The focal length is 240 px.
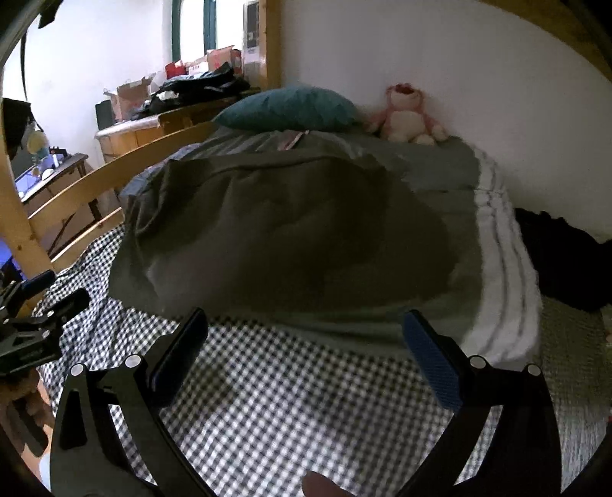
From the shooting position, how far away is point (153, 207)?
39.9 centimetres

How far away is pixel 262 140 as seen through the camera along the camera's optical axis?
0.637 m

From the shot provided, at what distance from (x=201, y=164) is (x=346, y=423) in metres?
0.511

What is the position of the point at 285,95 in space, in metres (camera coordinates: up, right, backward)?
(0.470, -0.071, -0.615)

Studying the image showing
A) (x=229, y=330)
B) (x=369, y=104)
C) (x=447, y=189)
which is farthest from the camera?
(x=369, y=104)

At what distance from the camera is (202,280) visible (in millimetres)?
348

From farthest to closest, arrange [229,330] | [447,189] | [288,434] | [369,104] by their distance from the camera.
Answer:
[369,104]
[447,189]
[229,330]
[288,434]

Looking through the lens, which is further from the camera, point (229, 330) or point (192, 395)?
point (229, 330)

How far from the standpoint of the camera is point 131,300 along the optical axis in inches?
14.43

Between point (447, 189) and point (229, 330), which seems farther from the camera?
point (447, 189)

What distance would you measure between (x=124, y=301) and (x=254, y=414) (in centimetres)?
34.1

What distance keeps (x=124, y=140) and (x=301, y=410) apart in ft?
4.614

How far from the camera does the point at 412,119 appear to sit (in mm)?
643

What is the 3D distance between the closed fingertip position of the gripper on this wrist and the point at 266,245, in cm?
21.7

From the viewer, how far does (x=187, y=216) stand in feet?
1.274

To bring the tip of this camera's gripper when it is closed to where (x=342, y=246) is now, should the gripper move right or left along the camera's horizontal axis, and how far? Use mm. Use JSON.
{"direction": "right", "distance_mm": 45}

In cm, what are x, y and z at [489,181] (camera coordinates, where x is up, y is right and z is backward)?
(19.3, 53.1, -51.6)

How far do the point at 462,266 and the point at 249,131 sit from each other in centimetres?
69.5

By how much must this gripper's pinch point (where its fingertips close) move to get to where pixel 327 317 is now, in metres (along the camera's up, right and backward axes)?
(-0.064, 0.025, -0.193)

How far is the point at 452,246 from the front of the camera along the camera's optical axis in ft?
1.160

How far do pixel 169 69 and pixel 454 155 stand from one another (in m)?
1.815

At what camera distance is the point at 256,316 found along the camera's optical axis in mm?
358

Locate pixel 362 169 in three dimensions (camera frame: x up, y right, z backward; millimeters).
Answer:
(141, 99, -408)

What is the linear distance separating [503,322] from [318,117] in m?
0.681

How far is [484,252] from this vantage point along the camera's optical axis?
0.350 meters

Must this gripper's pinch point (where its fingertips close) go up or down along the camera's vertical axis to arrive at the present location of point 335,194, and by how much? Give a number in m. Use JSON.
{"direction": "up", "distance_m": 0.119}

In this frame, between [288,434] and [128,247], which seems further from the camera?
[128,247]
